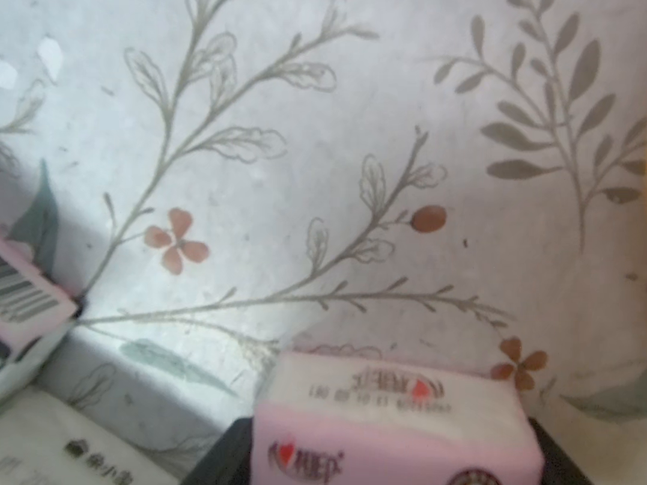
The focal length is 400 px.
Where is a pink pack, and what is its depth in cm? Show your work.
Location: (397, 463)
Edges: (251, 465), (539, 482)
Apparent size = √((539 - 251)² + (482 - 465)²) = 289 px
Actual size ≈ 5.3 cm
Depth = focal length · actual size / apparent size = 400 · 5.3 / 289 = 7.3 cm
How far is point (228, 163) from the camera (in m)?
0.09
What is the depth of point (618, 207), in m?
0.09
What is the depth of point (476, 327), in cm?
9.4
